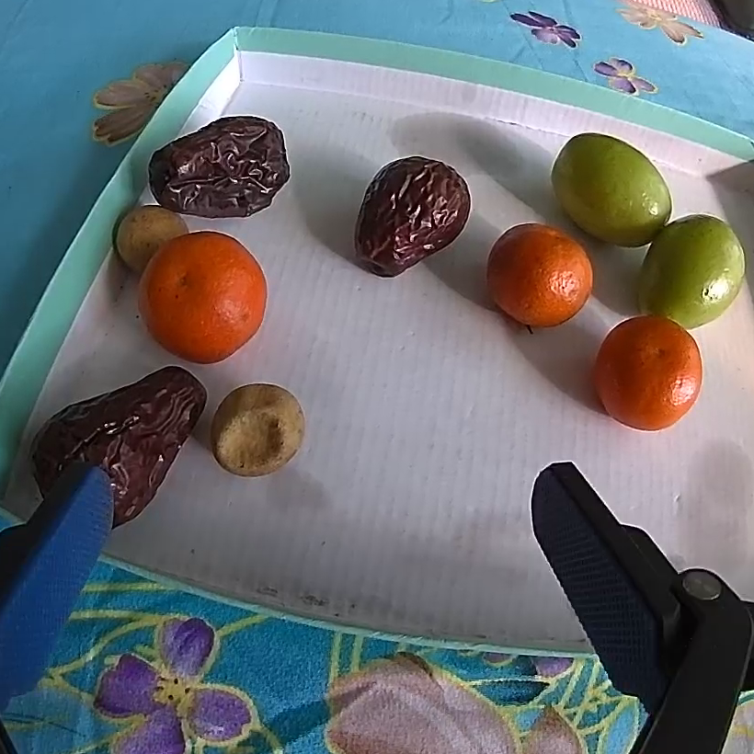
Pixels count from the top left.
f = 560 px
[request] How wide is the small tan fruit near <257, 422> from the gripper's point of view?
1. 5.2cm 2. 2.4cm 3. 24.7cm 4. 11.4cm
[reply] 2
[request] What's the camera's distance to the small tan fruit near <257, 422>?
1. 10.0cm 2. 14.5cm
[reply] 2
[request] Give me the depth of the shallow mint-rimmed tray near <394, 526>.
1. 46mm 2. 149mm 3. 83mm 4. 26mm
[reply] 2
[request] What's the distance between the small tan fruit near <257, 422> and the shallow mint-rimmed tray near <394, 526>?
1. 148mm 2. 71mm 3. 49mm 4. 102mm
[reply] 3
